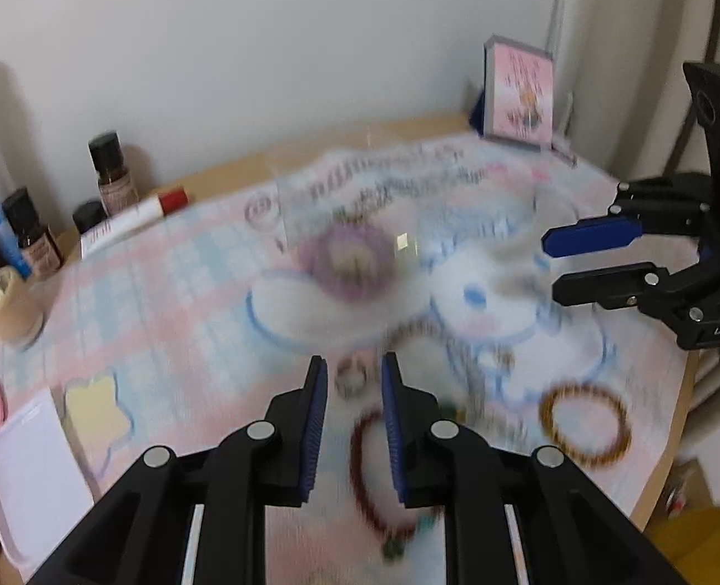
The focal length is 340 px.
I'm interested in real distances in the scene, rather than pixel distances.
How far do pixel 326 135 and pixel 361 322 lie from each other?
297 millimetres

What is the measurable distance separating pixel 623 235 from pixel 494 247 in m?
0.135

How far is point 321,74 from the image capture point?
353mm

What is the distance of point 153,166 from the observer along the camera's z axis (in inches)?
11.84

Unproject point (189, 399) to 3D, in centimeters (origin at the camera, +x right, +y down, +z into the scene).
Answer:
(-9.2, 5.8, 16.2)

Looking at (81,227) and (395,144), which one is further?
(395,144)

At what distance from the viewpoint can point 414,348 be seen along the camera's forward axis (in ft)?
0.655

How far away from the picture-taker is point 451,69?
1.517 feet

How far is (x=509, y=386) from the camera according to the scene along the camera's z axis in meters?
0.185

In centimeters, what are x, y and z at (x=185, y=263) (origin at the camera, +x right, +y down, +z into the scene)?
(-12.9, -2.1, 22.9)

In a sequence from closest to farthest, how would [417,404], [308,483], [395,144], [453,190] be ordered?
[308,483], [417,404], [453,190], [395,144]

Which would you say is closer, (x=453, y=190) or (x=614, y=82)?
(x=453, y=190)

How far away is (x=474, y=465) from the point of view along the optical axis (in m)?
0.065

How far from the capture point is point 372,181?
30.1 centimetres

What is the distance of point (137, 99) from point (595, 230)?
0.386 m

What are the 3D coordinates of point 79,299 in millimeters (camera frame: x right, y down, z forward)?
(-213, 7, 195)

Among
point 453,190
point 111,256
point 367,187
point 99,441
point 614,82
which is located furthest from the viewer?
point 614,82

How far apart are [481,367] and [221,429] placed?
15.1 centimetres

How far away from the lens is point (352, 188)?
30.0 cm

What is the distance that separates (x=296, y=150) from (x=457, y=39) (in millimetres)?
340

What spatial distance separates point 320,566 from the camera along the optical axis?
4.51 inches

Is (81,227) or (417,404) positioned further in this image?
(81,227)

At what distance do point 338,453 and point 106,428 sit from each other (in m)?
0.131
